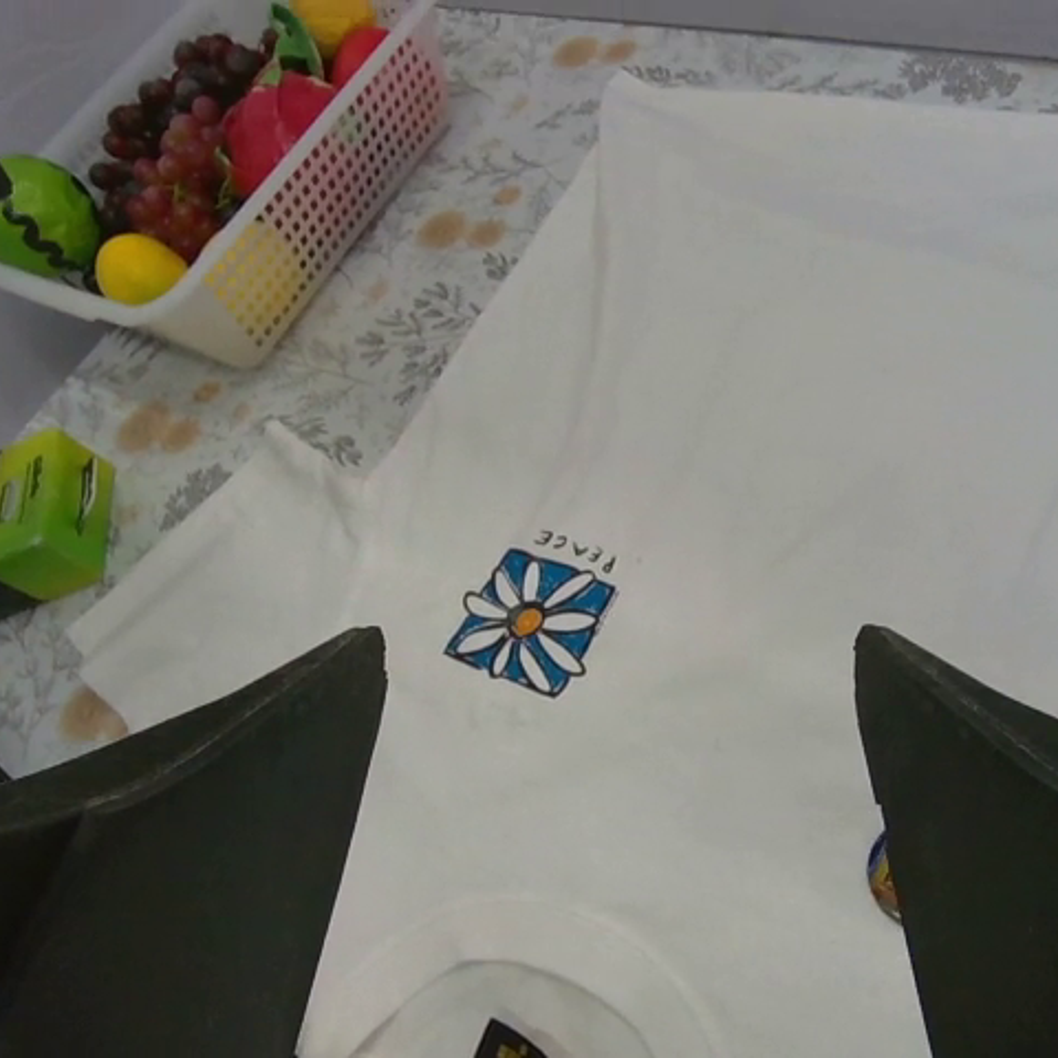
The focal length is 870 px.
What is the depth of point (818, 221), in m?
0.54
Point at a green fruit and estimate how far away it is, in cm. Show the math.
Location: (42, 230)
Edges: (16, 267), (64, 170)
Span in the image = √((64 − 16)² + (267 − 170)²) = 108 px
True span ≈ 7.6 cm
Distance from the camera = focal length × true span ÷ span in the image = 870 × 7.6 ÷ 108 = 61.2 cm
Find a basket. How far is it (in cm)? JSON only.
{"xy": [254, 276], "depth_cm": 56.6}
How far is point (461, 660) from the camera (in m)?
0.46
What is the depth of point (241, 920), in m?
0.10
